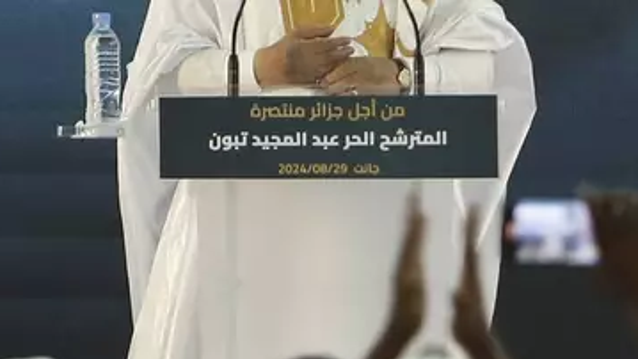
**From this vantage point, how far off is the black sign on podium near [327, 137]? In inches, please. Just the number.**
190.8

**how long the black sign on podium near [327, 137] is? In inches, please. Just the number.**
26.3

